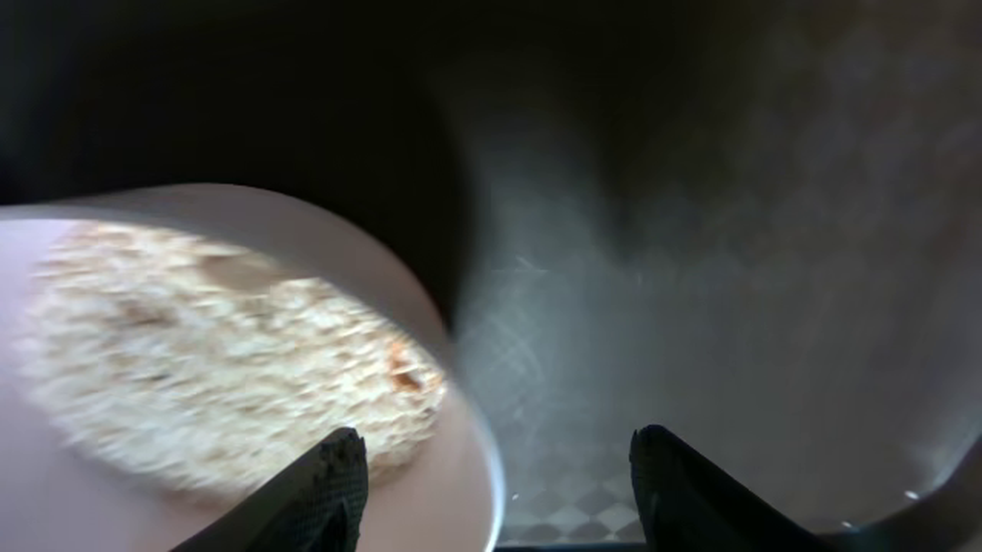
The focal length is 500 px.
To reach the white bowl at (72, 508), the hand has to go left.
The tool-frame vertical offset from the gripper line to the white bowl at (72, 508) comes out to 0.033 meters down.
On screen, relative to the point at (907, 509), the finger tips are higher.
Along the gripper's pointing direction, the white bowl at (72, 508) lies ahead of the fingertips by 0.014 meters.
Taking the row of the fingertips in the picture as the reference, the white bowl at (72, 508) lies below it.
